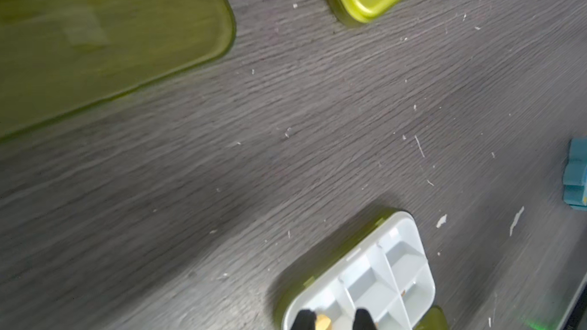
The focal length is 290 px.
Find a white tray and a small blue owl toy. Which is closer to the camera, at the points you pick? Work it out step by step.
White tray: at (379, 279), depth ≈ 15.5 cm
Small blue owl toy: at (582, 174), depth ≈ 31.6 cm
Comparison: 15.5 < 31.6
Closer to the camera: white tray
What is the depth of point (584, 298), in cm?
35.9
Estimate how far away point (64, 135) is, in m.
0.098
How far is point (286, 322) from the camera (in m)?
0.132
